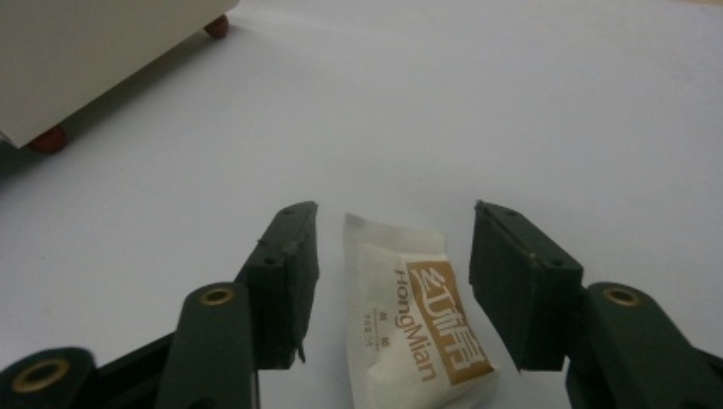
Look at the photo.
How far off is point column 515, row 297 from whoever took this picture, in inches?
3.1

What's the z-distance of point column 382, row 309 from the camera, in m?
0.116

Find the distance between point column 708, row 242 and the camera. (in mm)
143

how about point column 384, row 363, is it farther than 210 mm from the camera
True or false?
false

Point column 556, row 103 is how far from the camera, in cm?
19.5

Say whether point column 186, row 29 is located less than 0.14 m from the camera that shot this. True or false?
false

